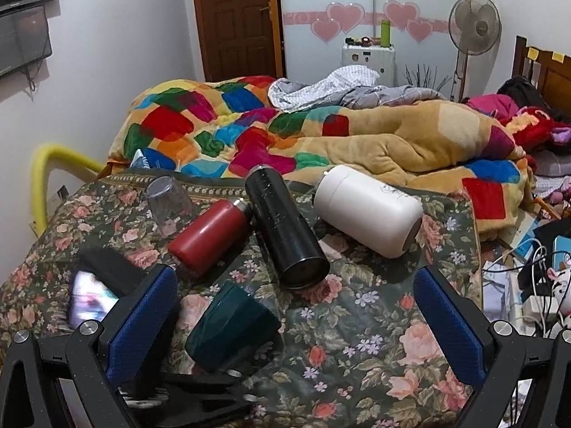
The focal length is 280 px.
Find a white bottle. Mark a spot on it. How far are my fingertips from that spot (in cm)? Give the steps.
Where the fingertips would meet: pixel (295, 267), depth ≈ 12.9 cm
White bottle: pixel (376, 214), depth ≈ 31.8 cm
Forward = object depth - fingertip depth = 31.8 - 12.9 = 18.9 cm
Right of the fingertips ≈ 9.6 cm
Down from the fingertips ≈ -0.8 cm
Straight-line distance = √(forward² + right² + down²) = √(18.9² + 9.6² + (-0.8)²) = 21.2 cm
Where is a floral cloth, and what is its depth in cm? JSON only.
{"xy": [356, 386], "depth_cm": 22.4}
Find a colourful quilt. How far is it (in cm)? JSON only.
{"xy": [222, 129], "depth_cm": 91.5}
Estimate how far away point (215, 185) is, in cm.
62.9
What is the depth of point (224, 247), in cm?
35.2
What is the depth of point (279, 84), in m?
1.088
